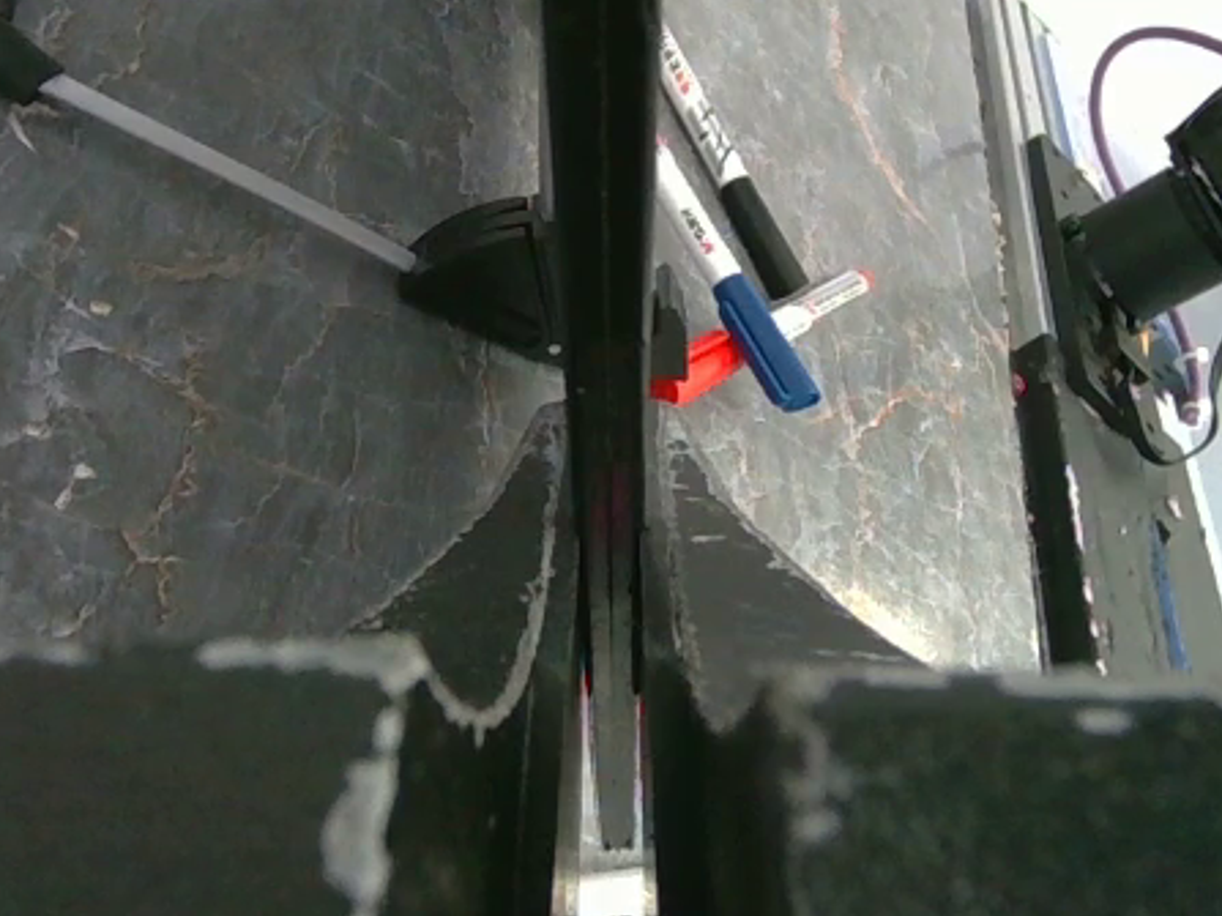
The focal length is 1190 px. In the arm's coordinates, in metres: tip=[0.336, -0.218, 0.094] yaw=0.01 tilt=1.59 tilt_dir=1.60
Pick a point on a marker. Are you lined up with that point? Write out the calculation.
Marker: at (777, 370)
Spot straight below the gripper: (284, 658)
Offset right in the picture ≈ 0.117 m
Offset up in the picture ≈ 0.110 m
Picture right, in the arm's axes = (cos(yaw), sin(yaw)) = (cos(0.01), sin(0.01)) = (1.000, 0.010)
Picture up, in the arm's axes = (-sin(yaw), cos(yaw)) = (-0.010, 1.000)
Move = offset right * picture right + offset up * picture up = 0.117 * (1.000, 0.010) + 0.110 * (-0.010, 1.000) = (0.116, 0.111) m
New position = tip + move = (0.336, -0.218) + (0.116, 0.111) = (0.452, -0.107) m
Length of the move = sqrt(0.116^2 + 0.111^2) = 0.161 m
Lined up (within 0.02 m)? 0.161 >= 0.02, so no
